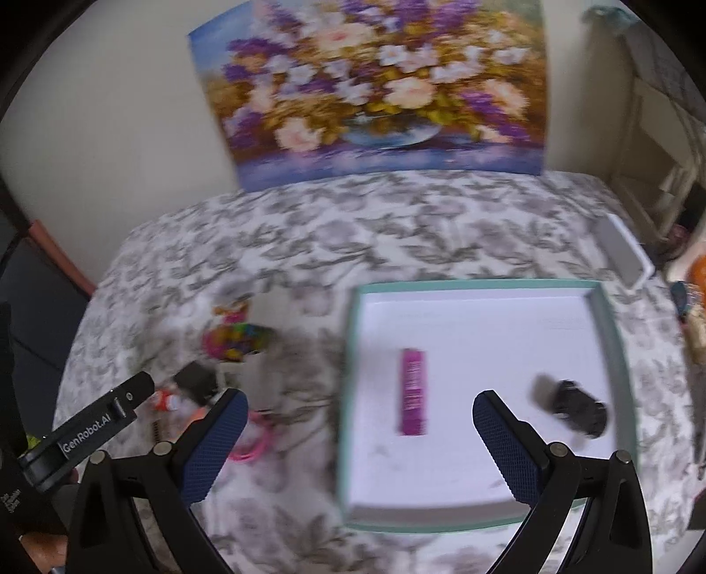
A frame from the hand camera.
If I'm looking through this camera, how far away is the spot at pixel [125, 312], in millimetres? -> 399 mm.
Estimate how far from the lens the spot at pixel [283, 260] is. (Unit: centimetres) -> 36.2 cm.
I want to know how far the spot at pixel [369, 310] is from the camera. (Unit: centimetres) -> 29.3 cm.
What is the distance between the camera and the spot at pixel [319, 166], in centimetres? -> 43.9 cm.
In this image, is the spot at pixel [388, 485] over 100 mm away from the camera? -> Yes.
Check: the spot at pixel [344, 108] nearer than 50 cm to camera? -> Yes.
